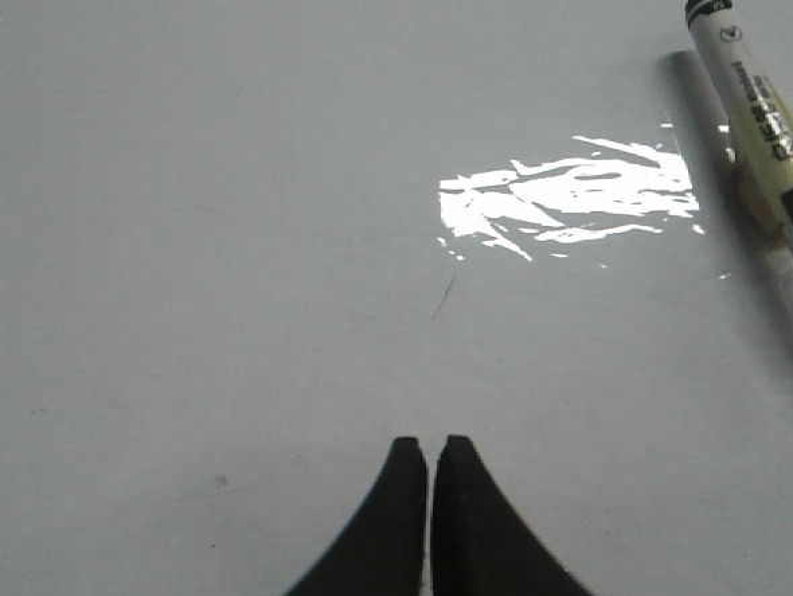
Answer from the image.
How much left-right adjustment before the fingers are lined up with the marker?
Right by 0.108 m.
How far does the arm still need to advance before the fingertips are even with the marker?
0.105 m.
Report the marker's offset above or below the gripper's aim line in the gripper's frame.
Up by 0.036 m.
